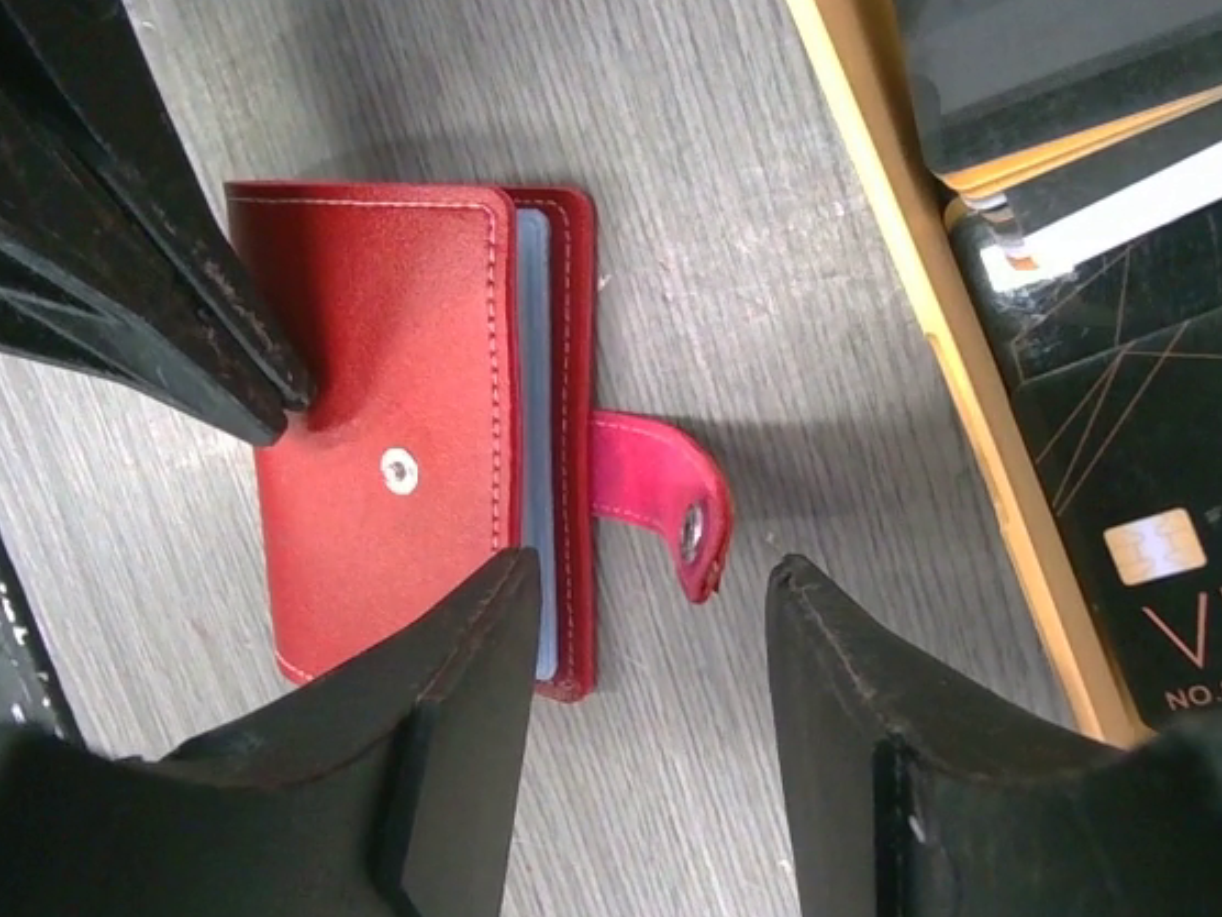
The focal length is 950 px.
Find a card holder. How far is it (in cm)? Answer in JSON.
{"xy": [453, 458], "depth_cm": 17.0}
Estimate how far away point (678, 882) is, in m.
0.21
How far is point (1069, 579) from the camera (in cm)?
13.1
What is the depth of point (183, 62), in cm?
20.3
